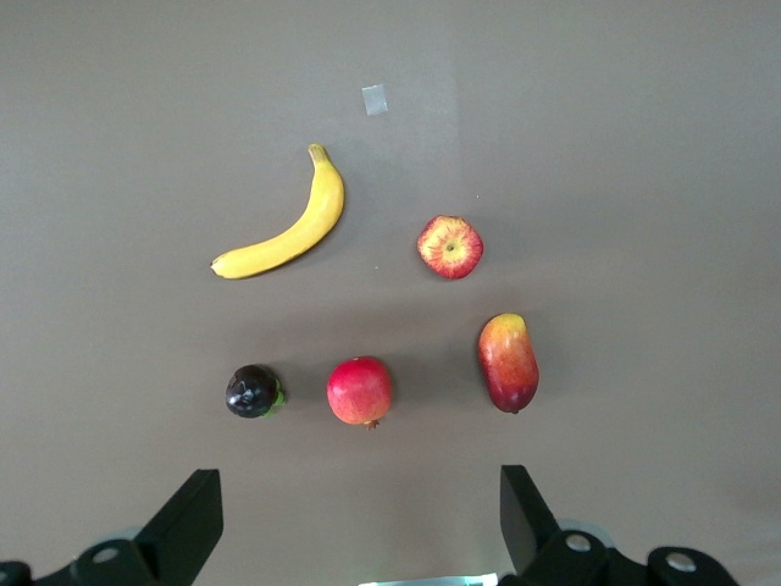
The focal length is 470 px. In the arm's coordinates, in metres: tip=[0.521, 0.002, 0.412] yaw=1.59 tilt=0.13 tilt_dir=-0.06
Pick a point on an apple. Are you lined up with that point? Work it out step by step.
Apple: pixel (449, 247)
Spot straight below the gripper: (389, 274)
Error right in the picture ≈ 0.067 m
Error up in the picture ≈ 0.039 m
Picture right, in the arm's axes = (cos(yaw), sin(yaw)) = (cos(1.59), sin(1.59)) = (-0.019, 1.000)
Picture up, in the arm's axes = (-sin(yaw), cos(yaw)) = (-1.000, -0.019)
Move = error right · picture right + error up · picture up = 0.067 · (-0.019, 1.000) + 0.039 · (-1.000, -0.019) = (-0.040, 0.066) m
New position = tip + move = (0.521, 0.002) + (-0.040, 0.066) = (0.481, 0.068) m
Length of the move = √((-0.040)² + 0.066²) = 0.077 m
Lined up (within 0.02 m)? 0.077 ≥ 0.02, so no
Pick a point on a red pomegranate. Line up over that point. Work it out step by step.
Red pomegranate: pixel (360, 391)
Spot straight below the gripper: (389, 274)
Error right in the picture ≈ -0.034 m
Error up in the picture ≈ -0.123 m
Picture right, in the arm's axes = (cos(yaw), sin(yaw)) = (cos(1.59), sin(1.59)) = (-0.019, 1.000)
Picture up, in the arm's axes = (-sin(yaw), cos(yaw)) = (-1.000, -0.019)
Move = error right · picture right + error up · picture up = -0.034 · (-0.019, 1.000) + (-0.123) · (-1.000, -0.019) = (0.124, -0.032) m
New position = tip + move = (0.521, 0.002) + (0.124, -0.032) = (0.645, -0.030) m
Length of the move = √(0.124² + (-0.032)²) = 0.128 m
Already lined up (within 0.02 m)? 0.128 ≥ 0.02, so no
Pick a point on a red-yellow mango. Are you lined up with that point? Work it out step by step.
Red-yellow mango: pixel (509, 363)
Spot straight below the gripper: (389, 274)
Error right in the picture ≈ 0.137 m
Error up in the picture ≈ -0.098 m
Picture right, in the arm's axes = (cos(yaw), sin(yaw)) = (cos(1.59), sin(1.59)) = (-0.019, 1.000)
Picture up, in the arm's axes = (-sin(yaw), cos(yaw)) = (-1.000, -0.019)
Move = error right · picture right + error up · picture up = 0.137 · (-0.019, 1.000) + (-0.098) · (-1.000, -0.019) = (0.095, 0.139) m
New position = tip + move = (0.521, 0.002) + (0.095, 0.139) = (0.616, 0.141) m
Length of the move = √(0.095² + 0.139²) = 0.168 m
Lined up (within 0.02 m)? 0.168 ≥ 0.02, so no
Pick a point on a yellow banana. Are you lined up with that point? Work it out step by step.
Yellow banana: pixel (293, 232)
Spot straight below the gripper: (389, 274)
Error right in the picture ≈ -0.106 m
Error up in the picture ≈ 0.056 m
Picture right, in the arm's axes = (cos(yaw), sin(yaw)) = (cos(1.59), sin(1.59)) = (-0.019, 1.000)
Picture up, in the arm's axes = (-sin(yaw), cos(yaw)) = (-1.000, -0.019)
Move = error right · picture right + error up · picture up = -0.106 · (-0.019, 1.000) + 0.056 · (-1.000, -0.019) = (-0.054, -0.107) m
New position = tip + move = (0.521, 0.002) + (-0.054, -0.107) = (0.467, -0.105) m
Length of the move = √((-0.054)² + (-0.107)²) = 0.120 m
Lined up (within 0.02 m)? 0.120 ≥ 0.02, so no
